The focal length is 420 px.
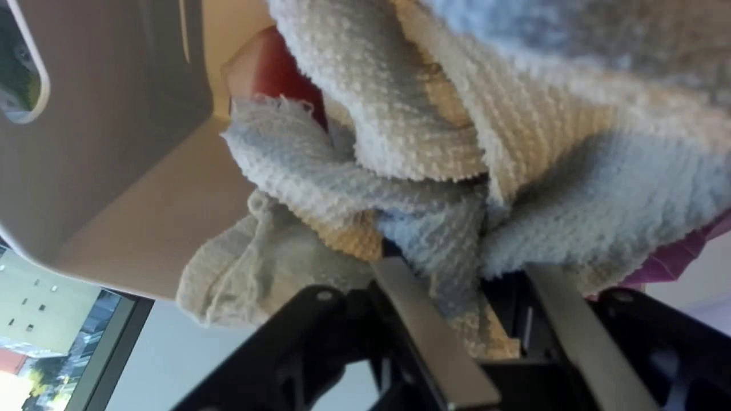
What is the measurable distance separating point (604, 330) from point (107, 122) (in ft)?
0.941

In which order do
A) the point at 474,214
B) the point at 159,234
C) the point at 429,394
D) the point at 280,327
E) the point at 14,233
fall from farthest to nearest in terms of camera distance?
the point at 159,234
the point at 14,233
the point at 474,214
the point at 280,327
the point at 429,394

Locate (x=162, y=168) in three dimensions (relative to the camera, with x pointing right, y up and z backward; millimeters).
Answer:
(-153, 29, -312)

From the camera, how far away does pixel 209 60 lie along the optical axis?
0.976 feet

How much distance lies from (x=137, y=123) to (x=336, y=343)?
0.250m

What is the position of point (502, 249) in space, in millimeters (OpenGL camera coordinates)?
(41, -13, -128)

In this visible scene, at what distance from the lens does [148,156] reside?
30.6 cm

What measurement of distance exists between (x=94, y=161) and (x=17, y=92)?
2.66 inches

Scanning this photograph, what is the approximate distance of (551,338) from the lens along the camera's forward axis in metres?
0.102

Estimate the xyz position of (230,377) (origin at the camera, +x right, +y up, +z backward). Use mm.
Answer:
(-27, -34, -83)

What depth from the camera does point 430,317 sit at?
10.0 cm

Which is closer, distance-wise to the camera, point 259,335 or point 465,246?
point 259,335

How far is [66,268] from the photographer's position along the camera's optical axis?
0.252m

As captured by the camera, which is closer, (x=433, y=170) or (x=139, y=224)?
(x=433, y=170)

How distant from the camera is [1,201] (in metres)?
0.211

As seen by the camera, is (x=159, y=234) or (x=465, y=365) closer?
(x=465, y=365)

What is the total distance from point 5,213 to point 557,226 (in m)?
0.258

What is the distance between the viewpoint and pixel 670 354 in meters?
0.106

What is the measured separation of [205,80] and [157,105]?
38mm

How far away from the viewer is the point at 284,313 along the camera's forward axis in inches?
4.21

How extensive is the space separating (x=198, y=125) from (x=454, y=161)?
0.888ft

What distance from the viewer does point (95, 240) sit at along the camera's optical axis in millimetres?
269

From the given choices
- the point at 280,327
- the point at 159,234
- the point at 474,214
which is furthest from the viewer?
the point at 159,234
